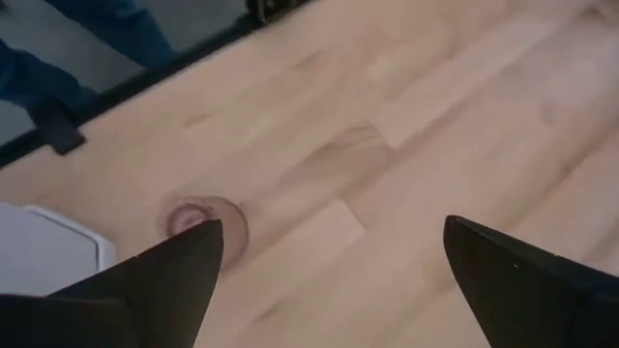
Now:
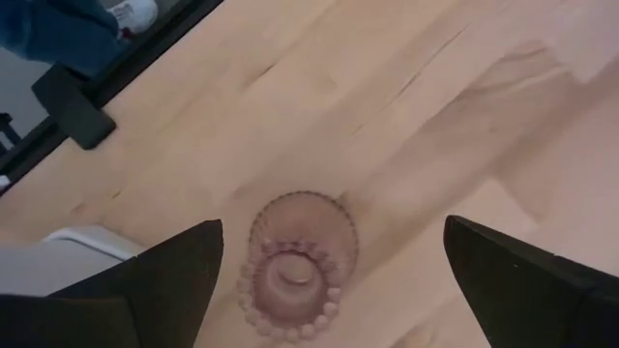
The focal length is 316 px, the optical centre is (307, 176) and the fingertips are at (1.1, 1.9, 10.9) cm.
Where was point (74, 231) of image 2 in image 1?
[40, 208]
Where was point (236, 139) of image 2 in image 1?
[174, 160]
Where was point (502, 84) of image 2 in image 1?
[347, 144]
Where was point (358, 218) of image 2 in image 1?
[251, 219]
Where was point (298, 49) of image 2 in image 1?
[226, 109]
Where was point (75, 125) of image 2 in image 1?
[54, 136]
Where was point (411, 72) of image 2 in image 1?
[294, 130]
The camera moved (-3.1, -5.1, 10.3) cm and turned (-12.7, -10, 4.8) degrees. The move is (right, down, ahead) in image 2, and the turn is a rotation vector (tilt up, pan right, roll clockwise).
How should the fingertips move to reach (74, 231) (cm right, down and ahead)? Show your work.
In image 1: (40, 208)
Lens distortion: small
With the camera's turn undone = (40, 208) rotated by (12.7, 10, -4.8) degrees = (124, 155)
Shift in y = 155 - 231 = -76 px
Pixels from centre = 155 - 176 = -21 px
Depth = (focal length · move down - pixels from centre · move ahead) / shift = (316 · (-5.1) - (-21) · 10.3) / (-76) = (-1611.6 - (-216.3)) / (-76) = -1395.3 / (-76) = 18.4 cm
Right of the camera = (x - centre x) · depth / focal length = (74 - 307) · 18.4 / 316 = -13.6 cm
Down from the camera = (y - centre y) · depth / focal length = (231 - 176) · 18.4 / 316 = 3.2 cm
Offset = (right, down, depth) - fingertips = (-13.6, 3.2, 18.4) - (1.1, 1.9, 10.9) = (-14.7, 1.3, 7.5) cm
Between the fingers? no
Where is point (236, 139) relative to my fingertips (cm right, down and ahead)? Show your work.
In image 1: (174, 160)
Lens distortion: small
With the camera's turn undone = (174, 160) rotated by (12.7, 10, -4.8) degrees = (228, 100)
Shift in y = 100 - 139 = -39 px
Pixels from centre = 100 - 176 = -76 px
Depth = (focal length · move down - pixels from centre · move ahead) / shift = (316 · (-5.1) - (-76) · 10.3) / (-39) = (-1611.6 - (-782.8)) / (-39) = -828.8 / (-39) = 21.3 cm
Right of the camera = (x - centre x) · depth / focal length = (236 - 307) · 21.3 / 316 = -4.8 cm
Down from the camera = (y - centre y) · depth / focal length = (139 - 176) · 21.3 / 316 = -2.5 cm
Offset = (right, down, depth) - fingertips = (-4.8, -2.5, 21.3) - (1.1, 1.9, 10.9) = (-5.9, -4.4, 10.4) cm
Between the fingers? no
